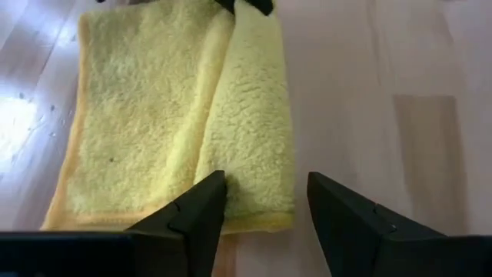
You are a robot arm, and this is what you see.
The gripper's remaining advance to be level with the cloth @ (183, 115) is 0.038 metres.
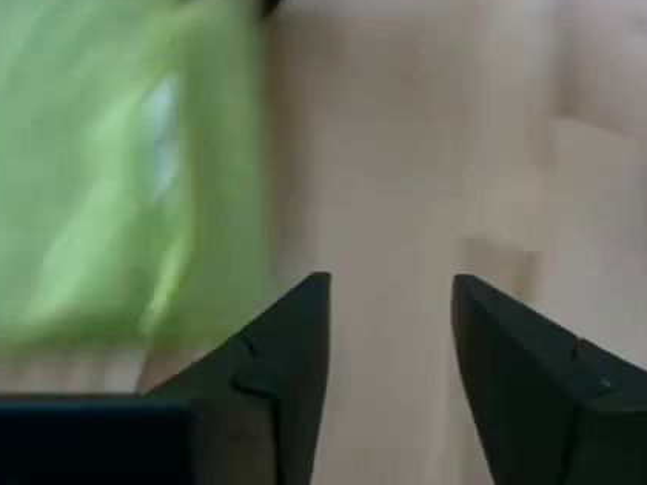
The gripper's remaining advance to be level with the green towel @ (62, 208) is 0.041 metres.
